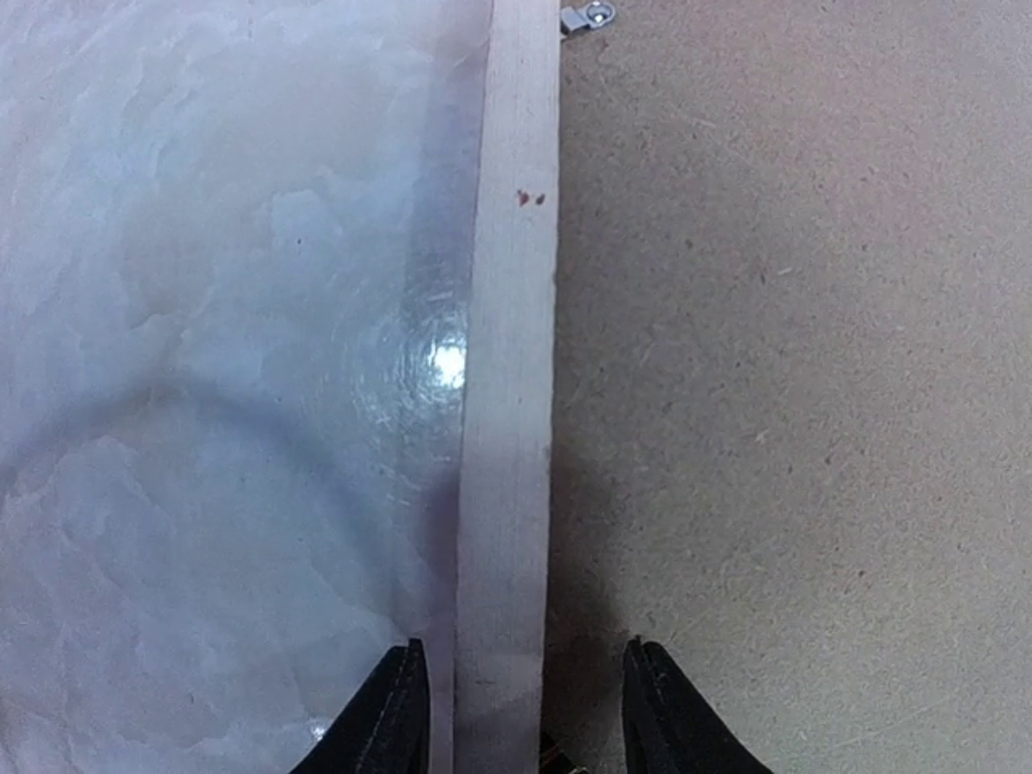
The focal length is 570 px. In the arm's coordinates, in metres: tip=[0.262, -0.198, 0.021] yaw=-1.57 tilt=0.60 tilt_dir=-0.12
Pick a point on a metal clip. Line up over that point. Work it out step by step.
Metal clip: pixel (571, 23)
Going straight down, the gripper lands at: (520, 655)
Gap right in the picture ≈ 0.018 m
Gap up in the picture ≈ 0.152 m
Picture right, in the arm's axes = (cos(yaw), sin(yaw)) = (cos(-1.57), sin(-1.57)) = (0.001, -1.000)
Picture up, in the arm's axes = (-sin(yaw), cos(yaw)) = (1.000, 0.001)
Move = gap right × picture right + gap up × picture up = 0.018 × (0.001, -1.000) + 0.152 × (1.000, 0.001) = (0.152, -0.018) m
Target = tip + move = (0.262, -0.198) + (0.152, -0.018) = (0.414, -0.216) m
Length of the move = √(0.152² + (-0.018)²) = 0.153 m
Lined up before moving (within 0.02 m)? 0.153 ≥ 0.02, so no
